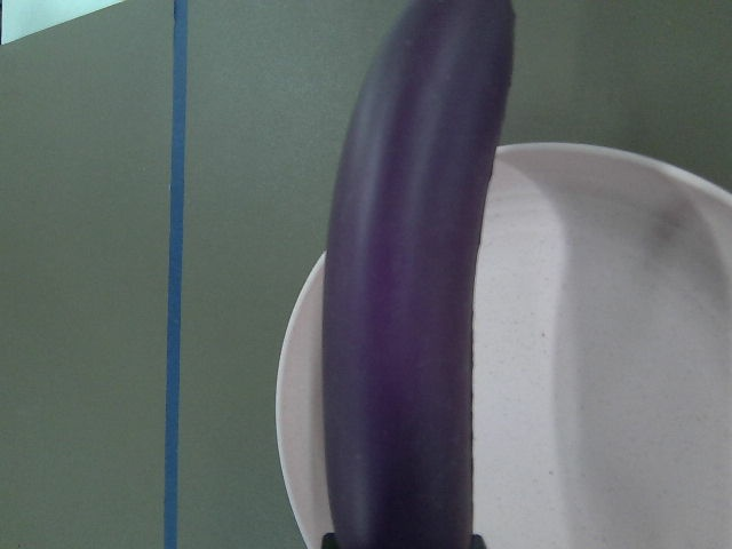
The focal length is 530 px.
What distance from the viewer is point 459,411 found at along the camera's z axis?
0.126 meters

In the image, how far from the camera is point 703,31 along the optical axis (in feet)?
0.587

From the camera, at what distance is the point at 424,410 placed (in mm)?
119

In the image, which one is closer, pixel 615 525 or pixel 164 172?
pixel 615 525

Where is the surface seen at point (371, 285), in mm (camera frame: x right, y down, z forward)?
(1, 2, 118)

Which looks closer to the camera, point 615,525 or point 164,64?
point 615,525

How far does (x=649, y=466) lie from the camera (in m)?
0.181

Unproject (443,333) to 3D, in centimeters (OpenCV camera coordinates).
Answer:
(1.7, 1.3, 12.0)

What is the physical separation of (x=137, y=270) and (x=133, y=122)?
0.089m

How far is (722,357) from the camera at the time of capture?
171mm

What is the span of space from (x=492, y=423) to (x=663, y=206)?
0.099 m

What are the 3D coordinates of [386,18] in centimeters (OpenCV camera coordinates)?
(0.9, -11.5, 23.7)

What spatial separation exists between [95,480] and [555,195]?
0.321 m

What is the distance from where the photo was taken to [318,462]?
23.0 centimetres

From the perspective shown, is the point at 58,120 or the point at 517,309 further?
the point at 58,120

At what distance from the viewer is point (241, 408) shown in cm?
27.6

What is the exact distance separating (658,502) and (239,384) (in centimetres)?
19.3

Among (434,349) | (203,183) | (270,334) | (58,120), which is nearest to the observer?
(434,349)

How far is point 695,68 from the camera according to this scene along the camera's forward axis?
18.0cm

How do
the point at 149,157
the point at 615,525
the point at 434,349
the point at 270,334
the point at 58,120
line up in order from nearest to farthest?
the point at 434,349 → the point at 615,525 → the point at 270,334 → the point at 149,157 → the point at 58,120

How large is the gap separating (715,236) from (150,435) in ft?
0.967

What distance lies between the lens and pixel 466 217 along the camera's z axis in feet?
0.406

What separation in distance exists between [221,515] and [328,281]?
0.696ft
